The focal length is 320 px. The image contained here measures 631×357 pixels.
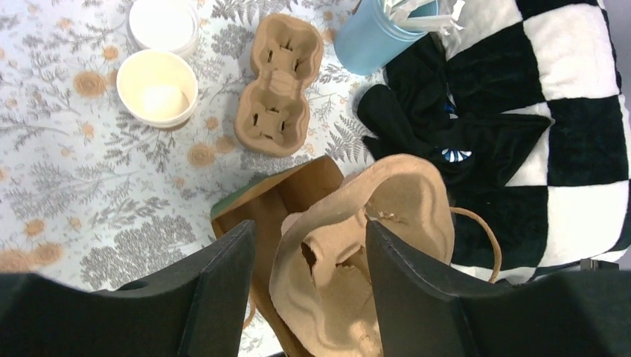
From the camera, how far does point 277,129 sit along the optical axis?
51.3cm

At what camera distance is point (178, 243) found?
0.481 meters

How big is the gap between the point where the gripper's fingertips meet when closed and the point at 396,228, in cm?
6.9

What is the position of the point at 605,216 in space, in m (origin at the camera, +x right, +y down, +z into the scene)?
(0.491, 0.058, 0.539)

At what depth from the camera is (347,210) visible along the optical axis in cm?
14.5

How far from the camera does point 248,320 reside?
47.8 cm

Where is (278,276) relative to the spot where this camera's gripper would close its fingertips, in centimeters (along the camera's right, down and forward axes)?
(-1.5, 2.5, -0.2)

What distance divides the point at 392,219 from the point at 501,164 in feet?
1.419

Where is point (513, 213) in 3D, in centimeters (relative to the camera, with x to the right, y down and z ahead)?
(33.3, 5.3, 53.8)

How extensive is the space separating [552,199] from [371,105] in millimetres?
337

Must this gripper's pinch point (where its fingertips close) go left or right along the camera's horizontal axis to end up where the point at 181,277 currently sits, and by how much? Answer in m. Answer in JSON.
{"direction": "left", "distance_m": 0.031}

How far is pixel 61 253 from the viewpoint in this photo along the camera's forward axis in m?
0.432

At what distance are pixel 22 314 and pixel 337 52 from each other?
615 millimetres

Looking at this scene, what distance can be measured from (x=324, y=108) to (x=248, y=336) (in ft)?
1.318

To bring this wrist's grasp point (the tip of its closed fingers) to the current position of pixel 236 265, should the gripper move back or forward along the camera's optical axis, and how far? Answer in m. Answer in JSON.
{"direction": "back", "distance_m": 0.045}

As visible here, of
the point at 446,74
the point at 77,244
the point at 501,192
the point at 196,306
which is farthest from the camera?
the point at 446,74

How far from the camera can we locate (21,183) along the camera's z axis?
42.3cm

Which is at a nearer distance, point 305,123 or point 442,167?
point 305,123

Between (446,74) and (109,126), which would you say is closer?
(109,126)

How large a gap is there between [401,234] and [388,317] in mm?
102

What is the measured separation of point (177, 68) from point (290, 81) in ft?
0.521

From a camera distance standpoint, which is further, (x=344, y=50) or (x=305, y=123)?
(x=344, y=50)

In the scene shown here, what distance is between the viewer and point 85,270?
0.440 meters

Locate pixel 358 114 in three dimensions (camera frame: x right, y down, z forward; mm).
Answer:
(75, -124, 585)

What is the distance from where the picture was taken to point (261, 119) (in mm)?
505

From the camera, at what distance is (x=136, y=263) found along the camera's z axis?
1.510ft

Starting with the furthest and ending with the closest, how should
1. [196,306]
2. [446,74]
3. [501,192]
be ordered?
[446,74], [501,192], [196,306]
